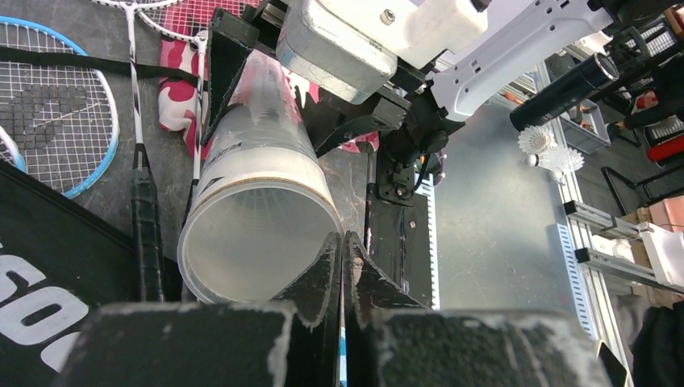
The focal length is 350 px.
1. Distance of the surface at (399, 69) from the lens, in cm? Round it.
Looks like 14 cm.
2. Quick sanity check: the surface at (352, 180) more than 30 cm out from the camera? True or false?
true
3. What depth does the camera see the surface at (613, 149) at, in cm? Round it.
Estimated at 305 cm.
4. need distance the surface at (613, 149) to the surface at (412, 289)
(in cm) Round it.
~344 cm
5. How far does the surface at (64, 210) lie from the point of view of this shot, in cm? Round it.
Looks like 34 cm.
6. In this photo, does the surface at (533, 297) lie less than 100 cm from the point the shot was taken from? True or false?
true
